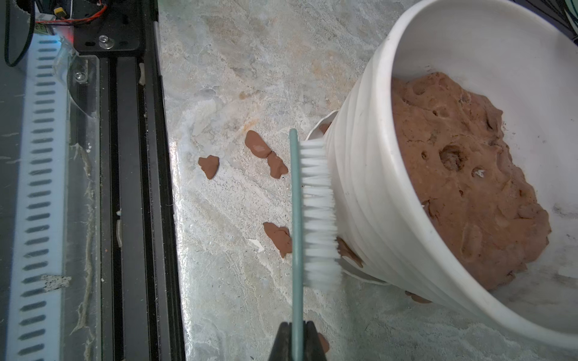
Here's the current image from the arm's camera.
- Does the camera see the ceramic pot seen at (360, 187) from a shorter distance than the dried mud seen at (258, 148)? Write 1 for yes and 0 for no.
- 1
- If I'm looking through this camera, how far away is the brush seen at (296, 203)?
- 91 mm, roughly.
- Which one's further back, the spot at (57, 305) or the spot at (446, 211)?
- The more distant is the spot at (57, 305).
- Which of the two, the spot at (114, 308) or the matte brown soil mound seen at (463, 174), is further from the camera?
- The spot at (114, 308) is further.
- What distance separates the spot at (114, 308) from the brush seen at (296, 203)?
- About 235 mm.
